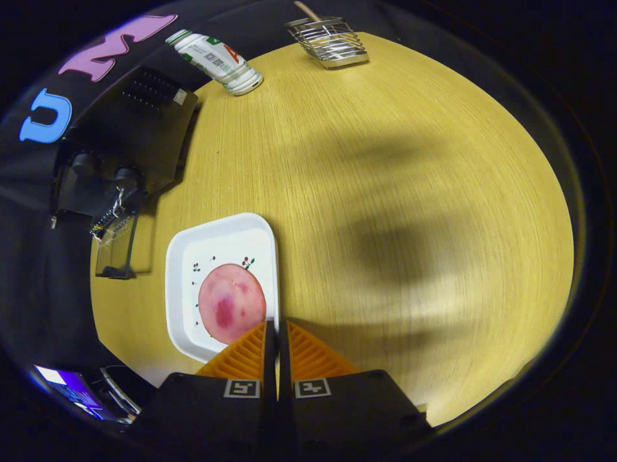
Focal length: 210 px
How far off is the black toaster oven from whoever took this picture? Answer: It's roughly 18.0 centimetres from the lens.
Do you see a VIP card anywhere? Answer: no
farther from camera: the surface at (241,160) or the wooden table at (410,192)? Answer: That's the surface at (241,160).
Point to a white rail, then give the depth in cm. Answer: There isn't a white rail in this view.
